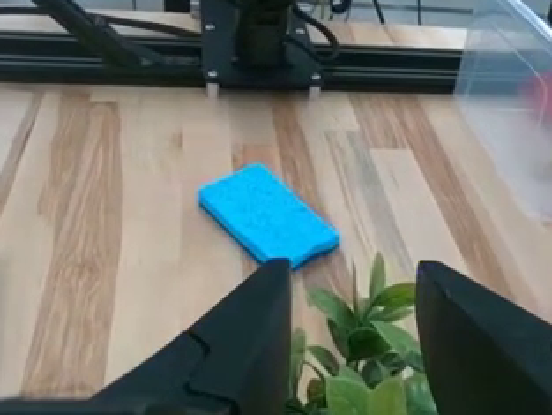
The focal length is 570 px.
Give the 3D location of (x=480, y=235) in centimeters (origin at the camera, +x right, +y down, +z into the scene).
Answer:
(17.3, 2.3, 47.6)

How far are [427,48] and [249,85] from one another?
246 millimetres

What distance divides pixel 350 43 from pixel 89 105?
0.333 m

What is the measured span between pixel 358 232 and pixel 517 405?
0.404m

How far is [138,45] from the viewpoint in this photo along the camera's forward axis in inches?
24.06

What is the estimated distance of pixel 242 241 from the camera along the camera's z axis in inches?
17.23

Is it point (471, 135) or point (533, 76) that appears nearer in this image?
point (533, 76)

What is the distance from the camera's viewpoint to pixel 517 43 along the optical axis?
494 millimetres

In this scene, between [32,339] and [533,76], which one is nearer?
[32,339]

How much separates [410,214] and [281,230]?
0.400ft

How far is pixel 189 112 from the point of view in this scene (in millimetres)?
577

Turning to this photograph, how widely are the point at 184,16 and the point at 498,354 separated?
0.716 m

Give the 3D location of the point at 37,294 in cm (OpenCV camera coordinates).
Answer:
(-16.1, 5.8, 39.7)

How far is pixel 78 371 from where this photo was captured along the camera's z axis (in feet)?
1.171

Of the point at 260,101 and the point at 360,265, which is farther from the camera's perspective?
the point at 260,101

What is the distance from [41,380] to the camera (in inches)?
13.82

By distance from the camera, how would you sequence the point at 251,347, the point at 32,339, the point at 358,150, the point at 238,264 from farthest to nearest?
the point at 358,150
the point at 238,264
the point at 32,339
the point at 251,347

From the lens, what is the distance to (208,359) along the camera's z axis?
6.9cm

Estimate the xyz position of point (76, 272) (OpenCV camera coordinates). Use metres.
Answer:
(-0.141, 0.046, 0.414)

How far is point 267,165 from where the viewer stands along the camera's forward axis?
0.524 m

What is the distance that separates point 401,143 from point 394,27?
0.269 meters

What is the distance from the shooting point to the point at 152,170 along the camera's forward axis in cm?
50.4

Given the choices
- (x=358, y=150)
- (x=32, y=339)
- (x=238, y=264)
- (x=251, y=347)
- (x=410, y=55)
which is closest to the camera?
(x=251, y=347)
